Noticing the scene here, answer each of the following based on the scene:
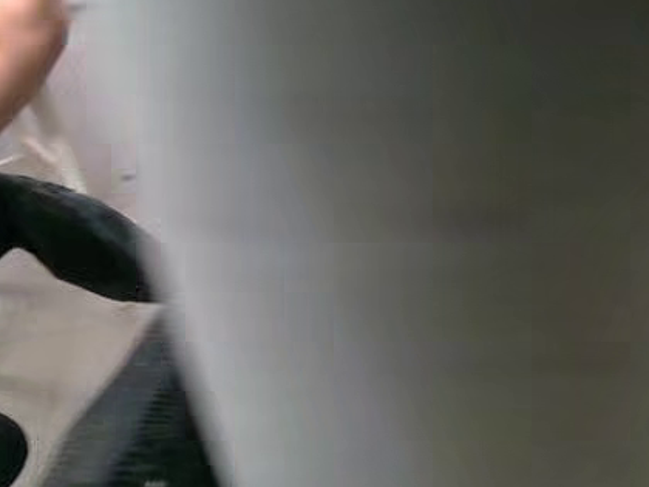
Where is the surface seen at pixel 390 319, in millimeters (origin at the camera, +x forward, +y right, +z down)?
(55, 6, 7)

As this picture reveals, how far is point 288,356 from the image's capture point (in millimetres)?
59

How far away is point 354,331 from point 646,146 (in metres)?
0.029

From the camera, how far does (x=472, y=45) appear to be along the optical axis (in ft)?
0.147

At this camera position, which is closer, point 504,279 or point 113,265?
point 504,279

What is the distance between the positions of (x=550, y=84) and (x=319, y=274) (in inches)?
0.97

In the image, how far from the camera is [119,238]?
18.9 centimetres

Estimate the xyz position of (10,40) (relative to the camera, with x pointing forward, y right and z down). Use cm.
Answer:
(90.4, -46.1, -29.7)

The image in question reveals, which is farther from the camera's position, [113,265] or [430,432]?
[113,265]

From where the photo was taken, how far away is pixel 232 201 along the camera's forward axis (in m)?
0.055

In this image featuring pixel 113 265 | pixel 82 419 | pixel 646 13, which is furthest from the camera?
pixel 113 265

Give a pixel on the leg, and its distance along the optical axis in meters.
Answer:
(458, 218), 0.051 meters

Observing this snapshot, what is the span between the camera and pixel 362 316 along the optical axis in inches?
2.18

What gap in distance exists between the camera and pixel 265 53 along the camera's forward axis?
1.89 inches

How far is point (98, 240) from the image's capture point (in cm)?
19.1

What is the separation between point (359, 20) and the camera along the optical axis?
0.046m

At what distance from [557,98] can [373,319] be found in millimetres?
24
